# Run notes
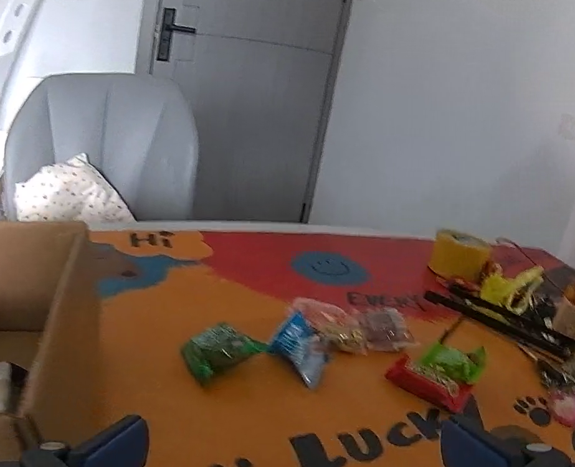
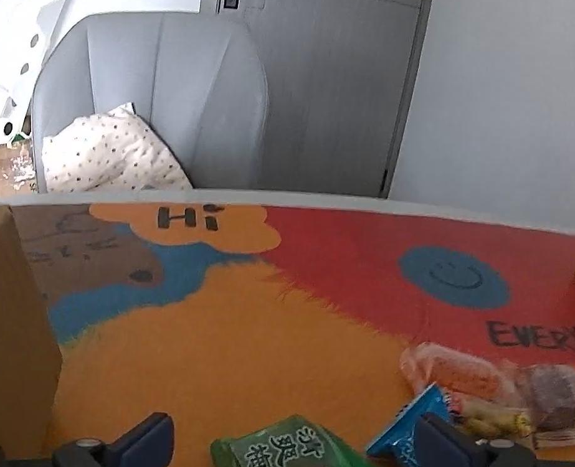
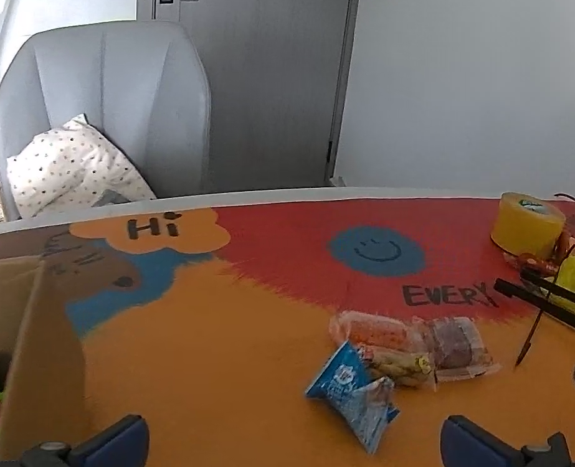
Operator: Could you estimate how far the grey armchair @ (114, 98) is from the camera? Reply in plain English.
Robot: Estimated at 96.0 cm.
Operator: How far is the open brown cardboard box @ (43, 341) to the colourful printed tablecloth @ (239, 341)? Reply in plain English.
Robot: They're about 16.1 cm apart.
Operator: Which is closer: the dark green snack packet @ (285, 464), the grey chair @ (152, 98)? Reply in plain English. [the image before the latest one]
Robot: The dark green snack packet is closer to the camera.
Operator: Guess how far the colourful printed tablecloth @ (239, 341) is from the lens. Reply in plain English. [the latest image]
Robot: It's about 32.8 cm away.
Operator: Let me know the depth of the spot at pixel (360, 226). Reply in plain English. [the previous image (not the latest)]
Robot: That's 41.3 cm.
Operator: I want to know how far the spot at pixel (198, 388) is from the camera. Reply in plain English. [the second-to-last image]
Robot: Its depth is about 22.1 cm.
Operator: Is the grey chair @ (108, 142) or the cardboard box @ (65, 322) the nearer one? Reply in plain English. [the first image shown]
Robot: The cardboard box, I think.
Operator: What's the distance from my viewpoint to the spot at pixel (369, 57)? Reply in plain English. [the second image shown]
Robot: That's 180.5 cm.
